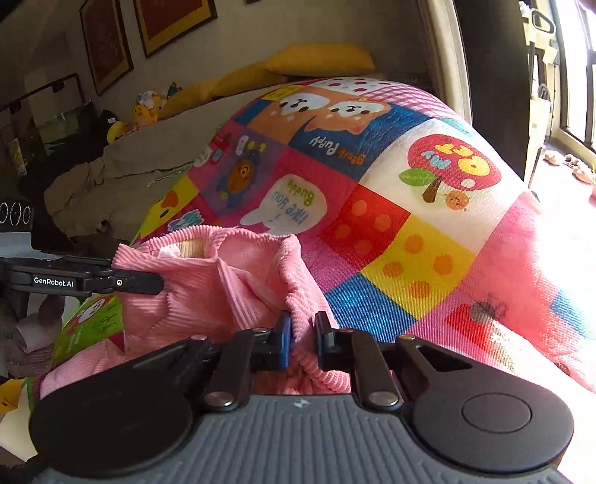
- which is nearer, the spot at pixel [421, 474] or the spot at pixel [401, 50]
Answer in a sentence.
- It's the spot at pixel [421, 474].
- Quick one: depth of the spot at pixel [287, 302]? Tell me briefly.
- 14.2 cm from the camera.
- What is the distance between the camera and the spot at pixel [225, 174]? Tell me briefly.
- Estimated at 61.3 cm.
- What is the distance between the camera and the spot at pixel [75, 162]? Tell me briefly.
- Somewhere near 177.7 cm.
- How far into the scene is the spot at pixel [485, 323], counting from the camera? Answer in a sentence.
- It's 21.3 cm away.
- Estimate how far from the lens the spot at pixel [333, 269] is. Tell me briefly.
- Roughly 33.4 cm from the viewpoint.
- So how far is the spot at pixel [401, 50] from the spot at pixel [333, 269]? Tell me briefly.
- 109.1 cm or so.
